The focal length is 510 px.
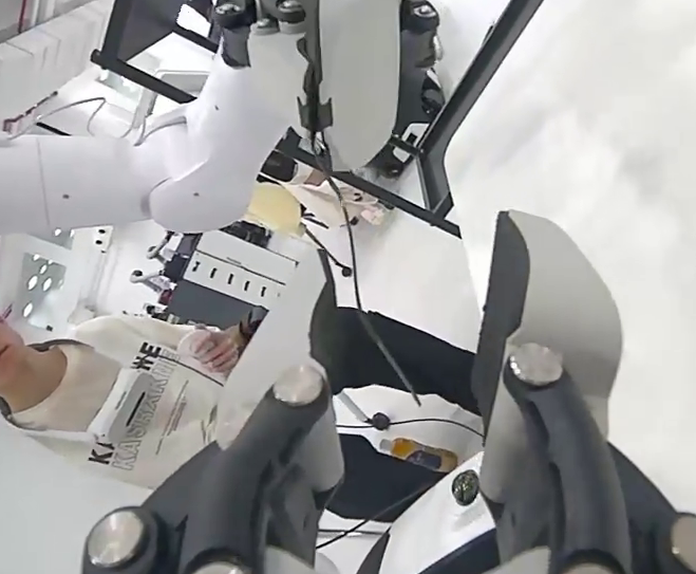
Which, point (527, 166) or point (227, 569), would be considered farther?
point (527, 166)

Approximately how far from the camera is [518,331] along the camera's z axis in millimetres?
86

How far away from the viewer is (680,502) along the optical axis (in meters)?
0.19

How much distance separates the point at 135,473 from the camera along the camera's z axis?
2.887 feet

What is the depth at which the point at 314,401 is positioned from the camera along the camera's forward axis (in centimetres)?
8.7

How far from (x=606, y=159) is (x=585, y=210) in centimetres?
3.6

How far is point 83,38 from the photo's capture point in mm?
3888

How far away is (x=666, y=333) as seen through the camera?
8.70 inches

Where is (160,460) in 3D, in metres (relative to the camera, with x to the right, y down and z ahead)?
(-0.294, 0.269, 0.899)

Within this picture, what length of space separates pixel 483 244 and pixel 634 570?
1.122 ft

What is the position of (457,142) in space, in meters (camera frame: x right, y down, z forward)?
(0.108, -0.147, 0.515)

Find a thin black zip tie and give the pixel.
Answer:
(354, 289)

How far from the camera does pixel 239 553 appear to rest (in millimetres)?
69

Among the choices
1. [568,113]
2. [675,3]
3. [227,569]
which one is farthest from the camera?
[568,113]

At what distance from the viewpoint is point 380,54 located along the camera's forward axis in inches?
6.22

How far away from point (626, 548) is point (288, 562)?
42 millimetres

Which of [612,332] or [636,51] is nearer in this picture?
[612,332]
